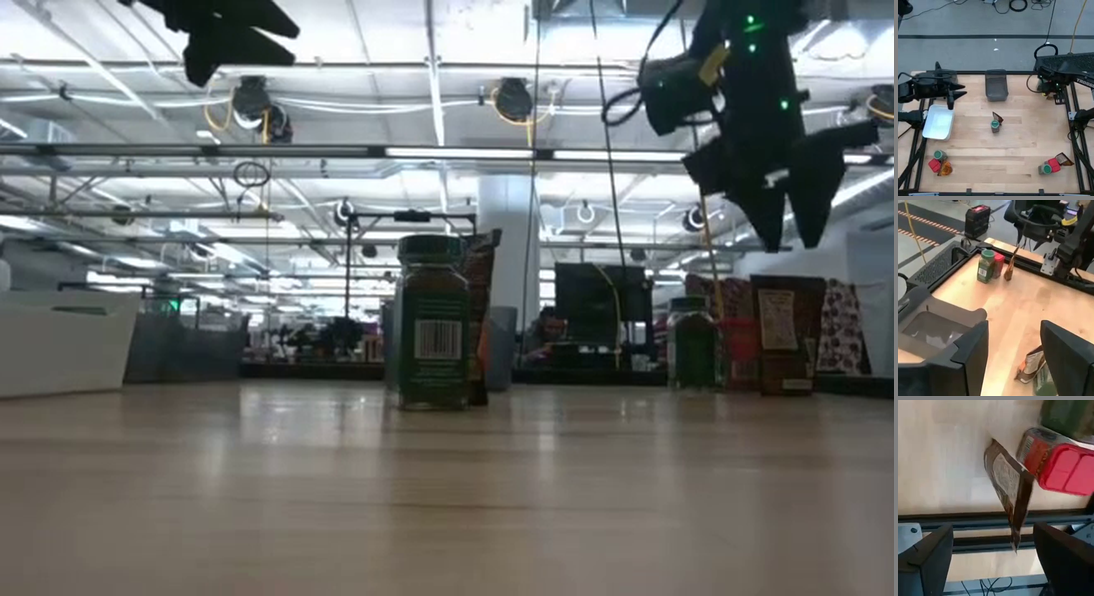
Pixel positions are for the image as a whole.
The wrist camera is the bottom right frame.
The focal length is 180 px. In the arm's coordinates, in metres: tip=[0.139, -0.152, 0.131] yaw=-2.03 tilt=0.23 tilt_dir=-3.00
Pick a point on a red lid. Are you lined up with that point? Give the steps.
Red lid: at (1076, 468)
Where the gripper would land: (967, 455)
Error right in the image ≈ 0.093 m
Error up in the image ≈ 0.011 m, ignoring height (the point only appears below the landing spot because of the viewpoint)
Image right, in the arm's axes = (cos(yaw), sin(yaw)) = (cos(-2.03), sin(-2.03)) = (-0.443, -0.896)
Image up, in the arm's axes = (-sin(yaw), cos(yaw)) = (0.896, -0.443)
Move = error right · image right + error up · image up = 0.093 · (-0.443, -0.896) + 0.011 · (0.896, -0.443) = (-0.031, -0.088) m
Goal = tip + move = (0.139, -0.152) + (-0.031, -0.088) = (0.108, -0.240) m
Length of the move = √((-0.031)² + (-0.088)²) = 0.093 m
Lined up (within 0.02 m)? 0.093 ≥ 0.02, so no
